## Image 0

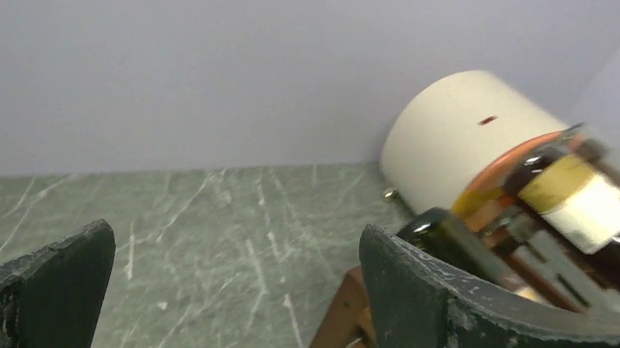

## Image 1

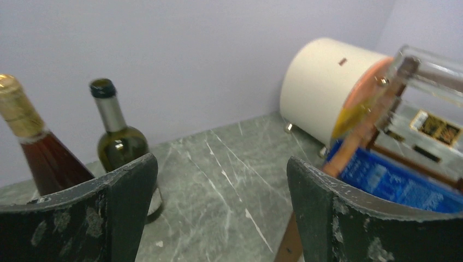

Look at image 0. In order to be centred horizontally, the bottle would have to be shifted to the left.
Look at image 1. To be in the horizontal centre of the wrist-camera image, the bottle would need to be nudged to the right.
